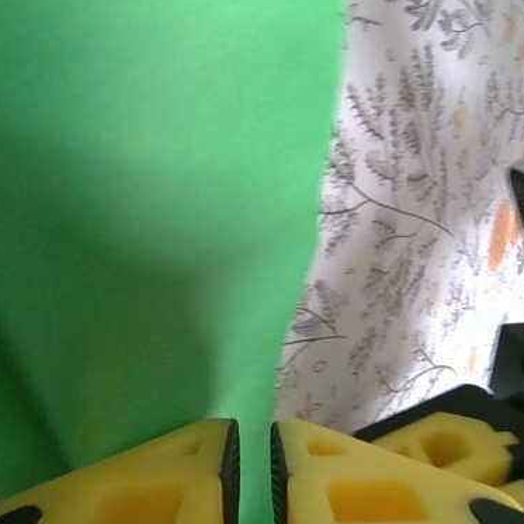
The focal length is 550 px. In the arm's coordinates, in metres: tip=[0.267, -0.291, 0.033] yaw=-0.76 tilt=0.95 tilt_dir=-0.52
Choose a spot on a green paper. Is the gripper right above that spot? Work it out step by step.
Green paper: at (97, 84)
Spot straight below the gripper: (182, 412)
Error right in the picture ≈ -0.014 m
Error up in the picture ≈ 0.060 m
Picture right, in the arm's axes = (cos(yaw), sin(yaw)) = (cos(-0.76), sin(-0.76)) = (0.725, -0.689)
Picture up, in the arm's axes = (-sin(yaw), cos(yaw)) = (0.689, 0.725)
Move = error right × picture right + error up × picture up = -0.014 × (0.725, -0.689) + 0.060 × (0.689, 0.725) = (0.031, 0.053) m
Goal = tip + move = (0.267, -0.291) + (0.031, 0.053) = (0.298, -0.238) m
Distance to move = √(0.031² + 0.053²) = 0.061 m
Lined up (within 0.02 m)? 0.061 ≥ 0.02, so no
